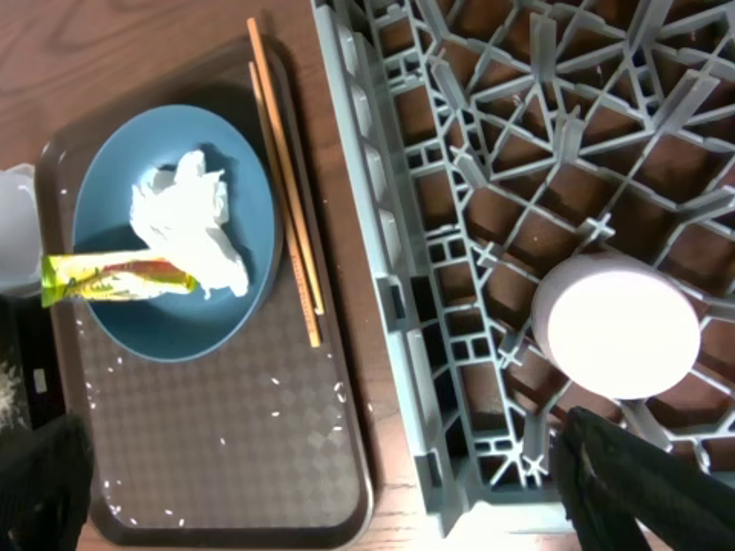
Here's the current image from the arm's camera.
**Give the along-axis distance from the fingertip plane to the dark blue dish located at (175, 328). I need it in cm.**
About 29.7 centimeters.

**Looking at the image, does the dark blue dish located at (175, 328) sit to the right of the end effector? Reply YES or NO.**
NO.

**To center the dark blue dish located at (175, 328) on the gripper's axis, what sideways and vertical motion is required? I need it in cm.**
12.3 centimeters left / 15.0 centimeters down.

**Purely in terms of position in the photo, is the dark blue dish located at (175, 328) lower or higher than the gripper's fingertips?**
Higher.

